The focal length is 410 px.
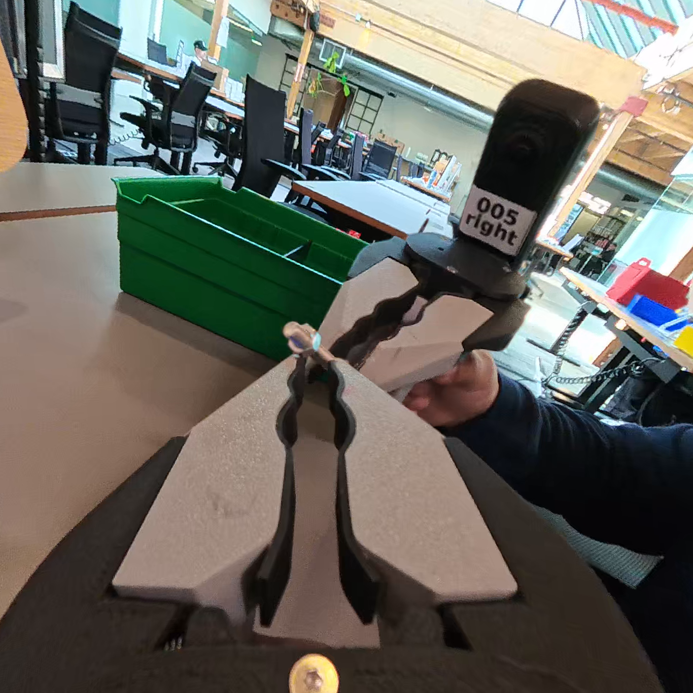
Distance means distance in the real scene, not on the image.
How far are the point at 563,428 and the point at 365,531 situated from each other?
36.7 centimetres

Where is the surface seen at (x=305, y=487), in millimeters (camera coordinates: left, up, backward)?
(30, -100, -272)

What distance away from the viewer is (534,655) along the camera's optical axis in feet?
0.173

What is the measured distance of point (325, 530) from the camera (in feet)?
0.808

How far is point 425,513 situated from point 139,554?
0.051m

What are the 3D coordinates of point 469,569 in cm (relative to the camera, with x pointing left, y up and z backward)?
(-2.0, -3.7, -6.4)

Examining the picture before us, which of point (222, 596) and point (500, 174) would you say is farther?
point (500, 174)

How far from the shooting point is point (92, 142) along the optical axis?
2.842m

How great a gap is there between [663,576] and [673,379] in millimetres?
2084

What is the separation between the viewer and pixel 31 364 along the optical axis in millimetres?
270

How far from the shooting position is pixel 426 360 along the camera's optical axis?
0.175 metres

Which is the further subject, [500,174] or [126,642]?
[500,174]

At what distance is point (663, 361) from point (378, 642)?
241.1 centimetres

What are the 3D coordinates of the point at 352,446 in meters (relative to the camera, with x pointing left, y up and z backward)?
(-0.001, -0.024, -0.093)

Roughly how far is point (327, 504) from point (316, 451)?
0.167ft

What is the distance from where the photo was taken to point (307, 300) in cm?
36.6

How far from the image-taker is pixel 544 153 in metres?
0.216

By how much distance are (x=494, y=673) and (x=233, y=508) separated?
4.8cm

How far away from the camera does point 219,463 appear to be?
83 millimetres

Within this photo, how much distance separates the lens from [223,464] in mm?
83
